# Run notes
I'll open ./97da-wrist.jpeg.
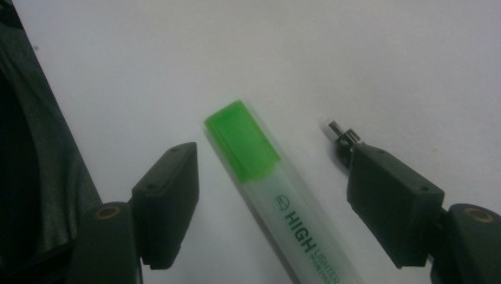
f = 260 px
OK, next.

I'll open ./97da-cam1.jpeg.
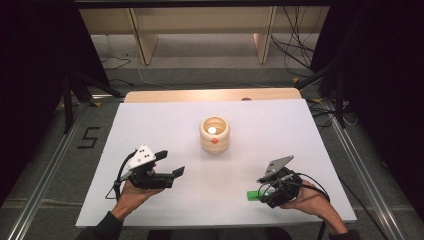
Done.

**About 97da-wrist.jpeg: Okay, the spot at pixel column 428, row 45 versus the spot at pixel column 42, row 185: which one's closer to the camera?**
Looks like the spot at pixel column 428, row 45.

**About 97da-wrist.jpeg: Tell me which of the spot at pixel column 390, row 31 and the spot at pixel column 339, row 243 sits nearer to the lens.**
It looks like the spot at pixel column 339, row 243 is nearer.

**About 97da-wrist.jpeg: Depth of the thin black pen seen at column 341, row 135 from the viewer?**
I'd say 13.8 cm.

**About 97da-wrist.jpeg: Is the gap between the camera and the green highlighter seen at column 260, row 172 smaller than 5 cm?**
No.

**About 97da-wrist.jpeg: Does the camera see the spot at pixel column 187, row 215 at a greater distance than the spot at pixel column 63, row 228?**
No.

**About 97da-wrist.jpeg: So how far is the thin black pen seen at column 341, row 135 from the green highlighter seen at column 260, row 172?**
It's about 4.9 cm.

